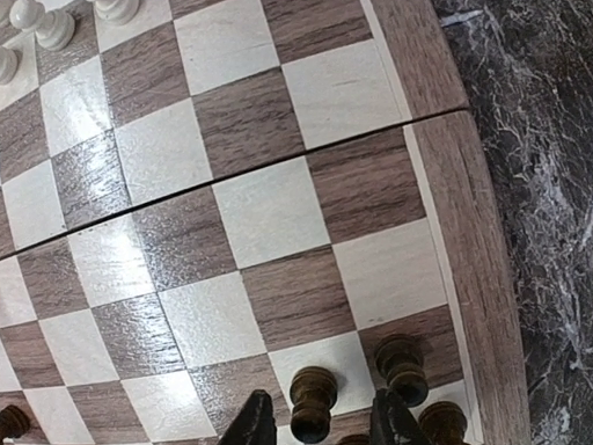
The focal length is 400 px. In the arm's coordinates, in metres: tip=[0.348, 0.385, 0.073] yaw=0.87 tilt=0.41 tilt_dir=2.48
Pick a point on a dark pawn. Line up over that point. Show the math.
Dark pawn: pixel (313, 391)
Going straight down, the gripper lands at: (325, 361)
Gap right in the image ~ -0.003 m
Gap up in the image ~ -0.005 m
Image right, in the arm's axes = (cos(yaw), sin(yaw)) = (cos(0.87), sin(0.87)) = (0.645, 0.764)
Image up, in the arm's axes = (-sin(yaw), cos(yaw)) = (-0.764, 0.645)
Move = gap right * image right + gap up * image up = -0.003 * (0.645, 0.764) + (-0.005) * (-0.764, 0.645) = (0.002, -0.006) m
Goal = tip + move = (0.348, 0.385) + (0.002, -0.006) = (0.350, 0.379) m
Distance to move = sqrt(0.002**2 + (-0.006)**2) = 0.006 m
Lined up to begin with (within 0.02 m)? 0.006 < 0.02, so yes
